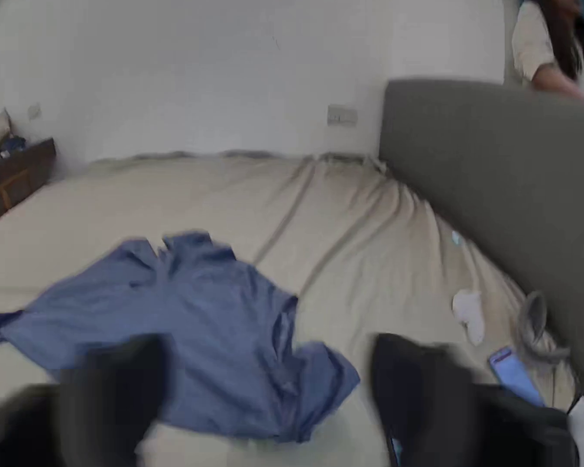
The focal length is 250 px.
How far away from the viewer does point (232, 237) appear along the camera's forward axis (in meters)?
0.625

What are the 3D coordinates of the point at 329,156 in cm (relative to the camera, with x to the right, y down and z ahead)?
(22.9, -45.5, 140.5)

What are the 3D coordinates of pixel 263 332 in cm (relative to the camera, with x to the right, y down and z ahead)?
(-4.5, 16.2, 38.0)

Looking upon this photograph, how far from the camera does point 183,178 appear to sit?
3.220 ft

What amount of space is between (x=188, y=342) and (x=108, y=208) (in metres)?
0.675

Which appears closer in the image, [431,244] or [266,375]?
[266,375]

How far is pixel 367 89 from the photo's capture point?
1227mm

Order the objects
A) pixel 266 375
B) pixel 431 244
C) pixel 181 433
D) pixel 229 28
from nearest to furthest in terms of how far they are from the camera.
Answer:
1. pixel 181 433
2. pixel 266 375
3. pixel 431 244
4. pixel 229 28

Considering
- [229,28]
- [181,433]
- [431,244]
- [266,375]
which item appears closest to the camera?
[181,433]

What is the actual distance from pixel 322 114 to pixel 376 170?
44.0 cm

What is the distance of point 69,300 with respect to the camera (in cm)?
36.2

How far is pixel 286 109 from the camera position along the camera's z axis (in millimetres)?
1268

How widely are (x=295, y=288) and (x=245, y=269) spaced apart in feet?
0.364

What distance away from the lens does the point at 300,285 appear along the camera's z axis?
490 millimetres

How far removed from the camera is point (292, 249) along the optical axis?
595mm

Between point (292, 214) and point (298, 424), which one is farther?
point (292, 214)

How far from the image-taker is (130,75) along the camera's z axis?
103.1cm

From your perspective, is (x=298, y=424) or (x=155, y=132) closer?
(x=298, y=424)

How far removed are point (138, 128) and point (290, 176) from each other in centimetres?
101.0

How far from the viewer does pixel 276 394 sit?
288mm

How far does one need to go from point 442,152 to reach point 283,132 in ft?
2.840

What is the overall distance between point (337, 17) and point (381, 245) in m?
1.250

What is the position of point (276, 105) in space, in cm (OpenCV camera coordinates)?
(-7.7, -71.0, 125.3)
